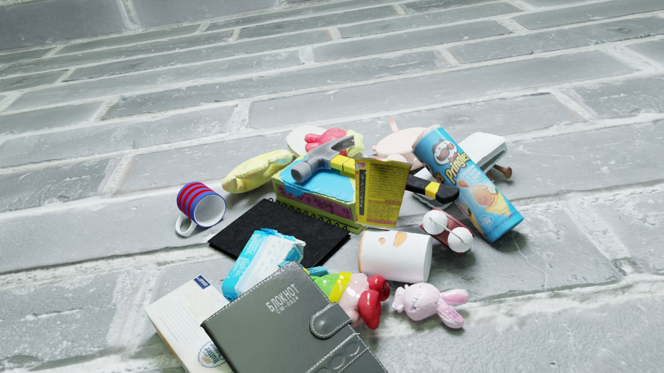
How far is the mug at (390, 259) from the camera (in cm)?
77.6
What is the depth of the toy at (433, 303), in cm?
70.9
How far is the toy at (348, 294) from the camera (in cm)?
72.7
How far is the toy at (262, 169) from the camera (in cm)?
105.1
